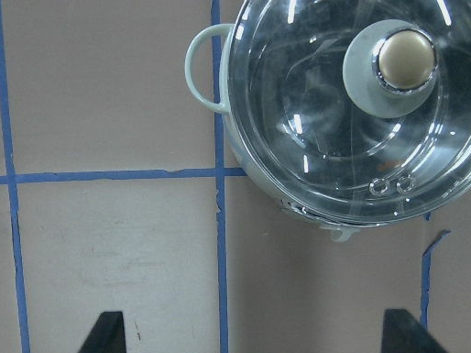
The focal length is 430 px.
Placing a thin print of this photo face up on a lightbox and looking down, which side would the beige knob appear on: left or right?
right
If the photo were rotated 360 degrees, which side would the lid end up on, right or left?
right
